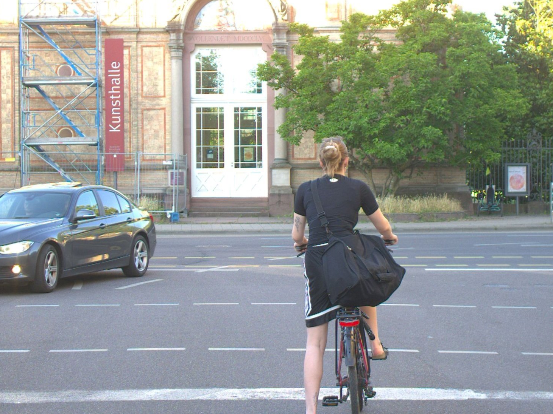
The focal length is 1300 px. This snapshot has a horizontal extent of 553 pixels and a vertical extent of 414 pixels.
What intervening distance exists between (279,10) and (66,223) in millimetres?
27471

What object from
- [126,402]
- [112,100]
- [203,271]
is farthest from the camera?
[112,100]

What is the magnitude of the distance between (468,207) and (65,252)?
2691cm

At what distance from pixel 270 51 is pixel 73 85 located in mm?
6894

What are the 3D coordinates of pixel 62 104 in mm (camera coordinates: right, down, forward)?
(-7397, -3510, 44682)

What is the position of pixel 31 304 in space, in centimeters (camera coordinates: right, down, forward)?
(-299, 118, 1580)

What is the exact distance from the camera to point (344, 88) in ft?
147

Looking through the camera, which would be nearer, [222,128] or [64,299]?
[64,299]

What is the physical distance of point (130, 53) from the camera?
135 ft

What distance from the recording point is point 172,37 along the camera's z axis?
44632 millimetres

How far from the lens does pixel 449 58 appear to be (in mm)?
42364

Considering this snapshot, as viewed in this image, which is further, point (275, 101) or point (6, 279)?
point (275, 101)

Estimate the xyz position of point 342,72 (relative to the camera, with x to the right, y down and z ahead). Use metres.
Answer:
(2.11, -4.27, 41.32)

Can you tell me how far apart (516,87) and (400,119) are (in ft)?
19.0

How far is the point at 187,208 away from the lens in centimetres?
4049

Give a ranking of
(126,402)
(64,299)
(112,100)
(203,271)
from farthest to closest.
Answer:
(112,100), (203,271), (64,299), (126,402)

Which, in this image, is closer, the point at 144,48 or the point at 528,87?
the point at 144,48

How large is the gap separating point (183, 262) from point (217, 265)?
1.10 metres

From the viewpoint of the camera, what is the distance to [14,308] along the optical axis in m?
15.3

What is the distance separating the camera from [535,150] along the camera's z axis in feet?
156

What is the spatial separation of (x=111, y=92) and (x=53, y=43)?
134 inches

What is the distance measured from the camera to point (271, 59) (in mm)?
44978

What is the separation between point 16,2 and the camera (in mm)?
44515
